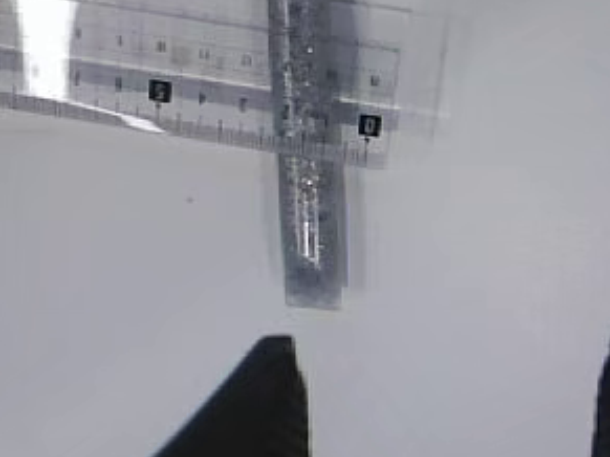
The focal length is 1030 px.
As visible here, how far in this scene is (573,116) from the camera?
0.24 m

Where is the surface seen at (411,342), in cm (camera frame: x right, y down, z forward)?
(2.7, 2.9, 26.7)

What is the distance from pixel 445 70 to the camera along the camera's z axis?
24.1cm

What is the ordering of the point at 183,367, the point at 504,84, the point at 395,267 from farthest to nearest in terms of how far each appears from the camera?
1. the point at 183,367
2. the point at 395,267
3. the point at 504,84

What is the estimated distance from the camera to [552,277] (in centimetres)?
25.1

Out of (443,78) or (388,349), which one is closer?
(443,78)

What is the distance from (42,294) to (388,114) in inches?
4.24

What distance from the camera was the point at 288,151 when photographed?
0.804 feet

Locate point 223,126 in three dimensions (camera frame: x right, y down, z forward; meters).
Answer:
(-0.019, -0.024, 0.249)

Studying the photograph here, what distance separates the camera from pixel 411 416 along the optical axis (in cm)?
27.4

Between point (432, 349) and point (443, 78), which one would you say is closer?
point (443, 78)

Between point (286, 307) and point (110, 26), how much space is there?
0.08m

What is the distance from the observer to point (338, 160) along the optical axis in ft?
0.81

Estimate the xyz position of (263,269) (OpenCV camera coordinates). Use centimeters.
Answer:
(-1.1, 1.0, 27.1)

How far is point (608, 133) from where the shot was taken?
0.23 metres

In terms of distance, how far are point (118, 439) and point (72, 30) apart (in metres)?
0.12

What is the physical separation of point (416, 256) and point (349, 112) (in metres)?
0.04

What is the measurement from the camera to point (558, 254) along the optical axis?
24.8cm

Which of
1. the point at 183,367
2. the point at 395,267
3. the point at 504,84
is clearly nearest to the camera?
the point at 504,84

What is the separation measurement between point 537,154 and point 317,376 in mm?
84

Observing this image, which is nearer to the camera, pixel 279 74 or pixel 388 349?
pixel 279 74

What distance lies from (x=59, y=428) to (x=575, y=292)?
0.485 feet

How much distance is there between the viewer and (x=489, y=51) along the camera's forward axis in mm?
236
